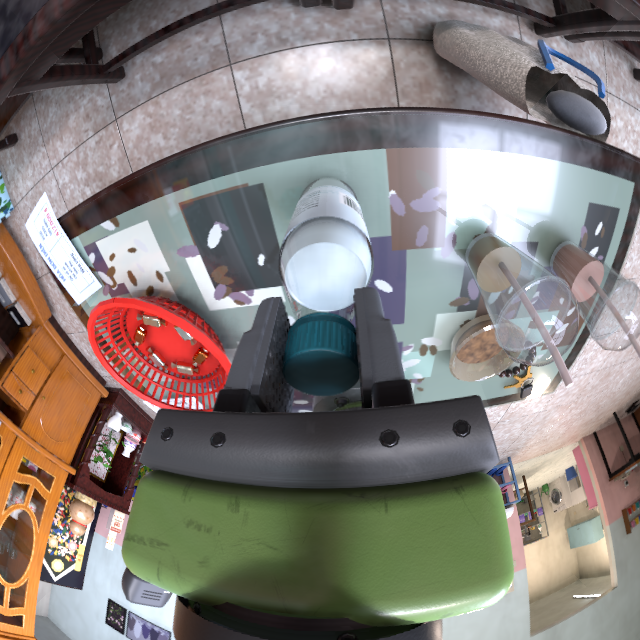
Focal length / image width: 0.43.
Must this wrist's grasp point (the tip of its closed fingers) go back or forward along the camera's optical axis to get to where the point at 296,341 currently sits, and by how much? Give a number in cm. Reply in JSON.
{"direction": "back", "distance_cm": 2.6}

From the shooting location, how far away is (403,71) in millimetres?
458

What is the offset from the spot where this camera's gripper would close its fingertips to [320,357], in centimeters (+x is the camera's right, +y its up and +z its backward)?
(-0.2, -1.2, 3.0)

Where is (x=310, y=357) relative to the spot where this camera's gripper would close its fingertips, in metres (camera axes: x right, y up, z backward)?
(-0.005, -0.012, 0.030)

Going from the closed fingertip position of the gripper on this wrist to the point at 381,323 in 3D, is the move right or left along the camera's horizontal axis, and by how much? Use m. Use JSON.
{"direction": "right", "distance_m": 0.020}

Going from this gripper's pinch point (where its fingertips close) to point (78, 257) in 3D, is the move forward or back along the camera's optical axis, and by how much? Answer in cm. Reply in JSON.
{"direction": "forward", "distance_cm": 18.4}

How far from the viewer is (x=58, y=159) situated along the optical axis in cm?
54.6

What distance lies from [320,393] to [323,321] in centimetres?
3.2

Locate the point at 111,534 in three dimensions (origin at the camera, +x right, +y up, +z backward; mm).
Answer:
(-1434, -1475, -1071)

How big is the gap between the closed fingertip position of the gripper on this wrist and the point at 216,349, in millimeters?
249

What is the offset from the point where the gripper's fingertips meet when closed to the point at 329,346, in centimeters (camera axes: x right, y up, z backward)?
(0.2, -0.8, 3.2)

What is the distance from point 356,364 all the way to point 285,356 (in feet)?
0.092

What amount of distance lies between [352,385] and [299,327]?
33 mm

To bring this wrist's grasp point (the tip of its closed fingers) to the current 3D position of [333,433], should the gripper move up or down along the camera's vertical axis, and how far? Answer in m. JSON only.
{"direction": "down", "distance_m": 0.025}

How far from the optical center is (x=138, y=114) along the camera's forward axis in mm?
513

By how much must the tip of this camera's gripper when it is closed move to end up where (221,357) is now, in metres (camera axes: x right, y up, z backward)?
(-0.131, -0.048, -0.212)

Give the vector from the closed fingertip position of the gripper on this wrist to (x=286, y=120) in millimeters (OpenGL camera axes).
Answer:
(-35, 201, -91)

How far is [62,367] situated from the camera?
42.86 inches

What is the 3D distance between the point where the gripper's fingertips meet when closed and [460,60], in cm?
62.0

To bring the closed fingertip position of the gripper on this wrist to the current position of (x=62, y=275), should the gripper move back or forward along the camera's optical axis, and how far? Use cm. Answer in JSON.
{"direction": "forward", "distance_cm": 20.6}
